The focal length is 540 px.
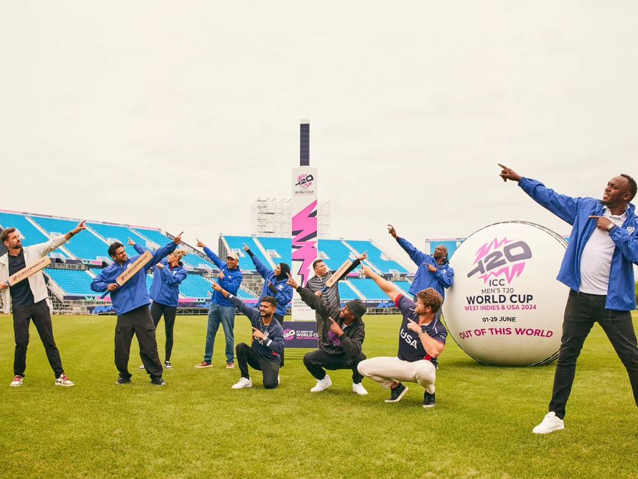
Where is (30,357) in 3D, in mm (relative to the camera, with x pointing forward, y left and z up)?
(11137, 5871, -2391)

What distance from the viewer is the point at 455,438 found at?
4806mm

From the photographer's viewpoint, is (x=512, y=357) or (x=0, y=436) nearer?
(x=0, y=436)

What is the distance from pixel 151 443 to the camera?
15.4ft

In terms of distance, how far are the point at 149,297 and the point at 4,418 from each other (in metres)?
2.84

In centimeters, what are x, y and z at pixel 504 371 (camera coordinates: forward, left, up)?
(858, -298, -212)

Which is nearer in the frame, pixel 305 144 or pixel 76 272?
pixel 305 144

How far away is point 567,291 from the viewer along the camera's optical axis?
819 cm

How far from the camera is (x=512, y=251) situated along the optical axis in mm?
8448

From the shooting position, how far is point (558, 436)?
15.6 feet

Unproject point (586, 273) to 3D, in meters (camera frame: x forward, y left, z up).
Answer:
(4.85, -2.43, -0.31)

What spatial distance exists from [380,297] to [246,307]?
1944 inches

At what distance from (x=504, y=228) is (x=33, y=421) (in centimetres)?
713

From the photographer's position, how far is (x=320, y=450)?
447 cm

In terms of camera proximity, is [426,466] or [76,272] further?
[76,272]

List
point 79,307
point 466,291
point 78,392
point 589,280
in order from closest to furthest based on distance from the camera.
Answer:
point 589,280, point 78,392, point 466,291, point 79,307

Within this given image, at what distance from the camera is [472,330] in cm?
872

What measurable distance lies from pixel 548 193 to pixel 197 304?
4711 cm

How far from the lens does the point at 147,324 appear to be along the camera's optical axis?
25.8 feet

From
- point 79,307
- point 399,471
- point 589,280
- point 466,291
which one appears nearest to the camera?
point 399,471

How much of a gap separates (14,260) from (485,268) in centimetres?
696

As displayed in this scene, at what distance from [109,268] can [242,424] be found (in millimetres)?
3743

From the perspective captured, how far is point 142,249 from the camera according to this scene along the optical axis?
403 inches
